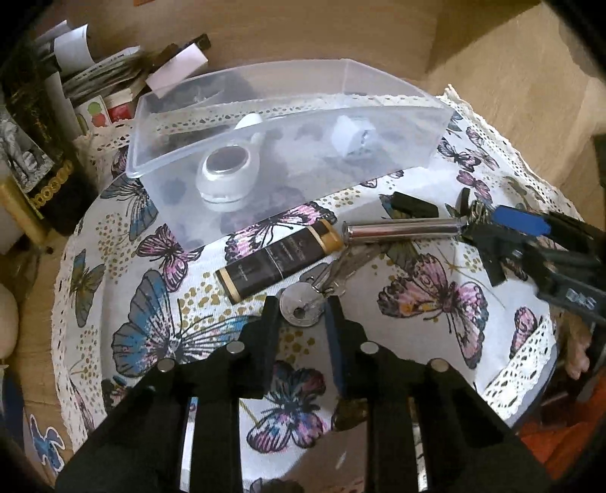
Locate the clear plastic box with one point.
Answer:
(171, 167)

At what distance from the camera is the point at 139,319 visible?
0.11 meters

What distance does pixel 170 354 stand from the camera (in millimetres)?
104

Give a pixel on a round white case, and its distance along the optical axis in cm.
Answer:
[227,171], 11.0 cm

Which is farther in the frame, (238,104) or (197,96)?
(238,104)

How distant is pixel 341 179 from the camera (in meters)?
0.17

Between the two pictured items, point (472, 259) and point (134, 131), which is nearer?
point (134, 131)

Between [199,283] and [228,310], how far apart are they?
0.084ft

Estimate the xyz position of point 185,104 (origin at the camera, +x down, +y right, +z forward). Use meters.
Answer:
(-0.149, -0.125, 0.192)

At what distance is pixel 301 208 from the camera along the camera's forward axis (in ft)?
0.55

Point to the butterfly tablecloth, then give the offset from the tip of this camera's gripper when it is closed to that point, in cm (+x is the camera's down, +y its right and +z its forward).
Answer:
[159, 326], offset (1.3, -8.4, -1.9)

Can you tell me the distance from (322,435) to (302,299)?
7.6cm

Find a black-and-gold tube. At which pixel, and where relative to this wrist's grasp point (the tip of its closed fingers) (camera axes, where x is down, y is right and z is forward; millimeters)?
(278,262), offset (-25, -14, 2)

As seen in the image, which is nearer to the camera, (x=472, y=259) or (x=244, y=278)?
(x=244, y=278)

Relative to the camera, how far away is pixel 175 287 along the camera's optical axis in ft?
0.41

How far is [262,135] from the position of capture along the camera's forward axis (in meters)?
0.10

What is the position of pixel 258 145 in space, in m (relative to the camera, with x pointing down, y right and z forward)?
(-0.050, -0.022, 0.107)

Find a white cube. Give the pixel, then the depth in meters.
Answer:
(352,133), 0.135 meters

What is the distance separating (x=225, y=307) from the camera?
0.408 feet

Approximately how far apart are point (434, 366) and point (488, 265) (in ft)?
0.46

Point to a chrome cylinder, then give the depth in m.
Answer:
(402, 230), 0.152 m

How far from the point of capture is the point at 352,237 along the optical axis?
0.480ft

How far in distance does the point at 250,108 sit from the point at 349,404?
29.7 cm
